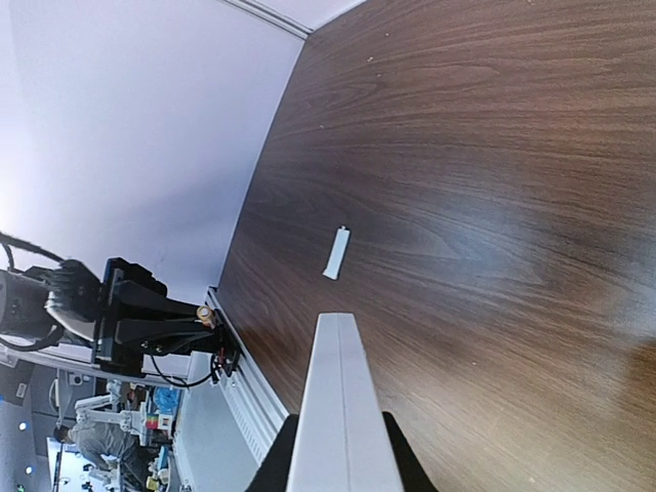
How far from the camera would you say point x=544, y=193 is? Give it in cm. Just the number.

22.8

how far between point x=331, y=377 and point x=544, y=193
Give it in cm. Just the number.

22.2

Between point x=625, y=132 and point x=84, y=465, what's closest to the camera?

point x=625, y=132

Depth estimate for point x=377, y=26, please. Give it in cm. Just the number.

50.0

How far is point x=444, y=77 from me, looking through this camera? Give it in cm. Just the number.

34.7

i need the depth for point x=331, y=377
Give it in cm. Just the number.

9.5

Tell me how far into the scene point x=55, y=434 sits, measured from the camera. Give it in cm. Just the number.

198.1

